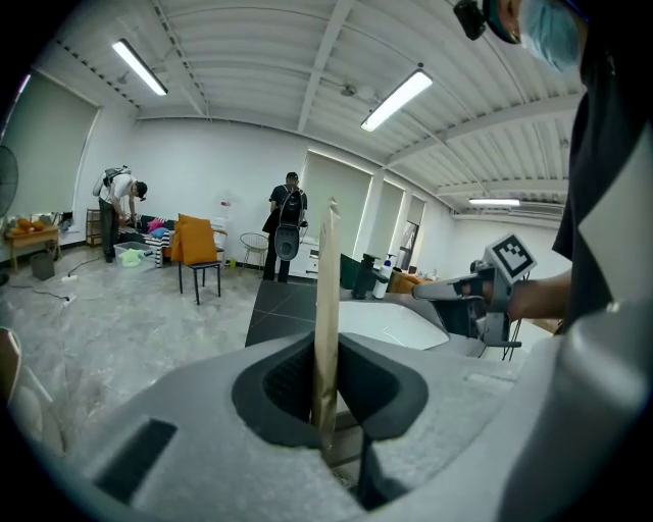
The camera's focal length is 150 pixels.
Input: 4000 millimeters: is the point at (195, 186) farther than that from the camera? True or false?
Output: false
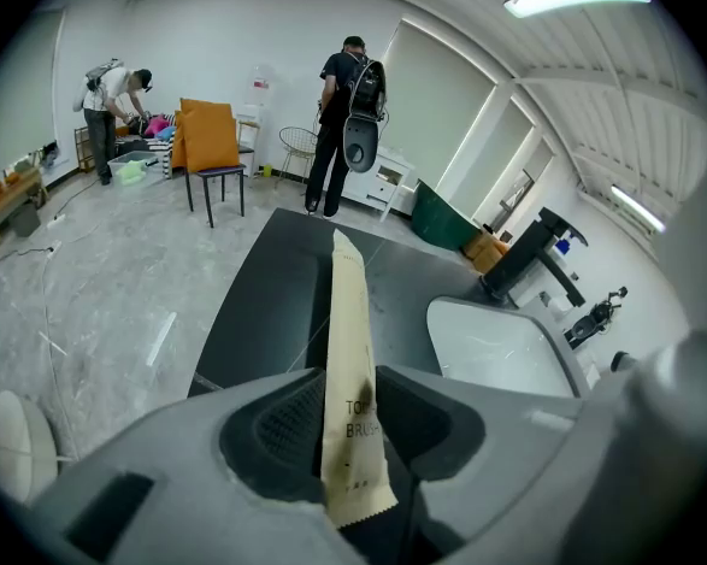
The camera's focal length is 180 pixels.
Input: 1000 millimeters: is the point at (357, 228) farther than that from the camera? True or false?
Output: true
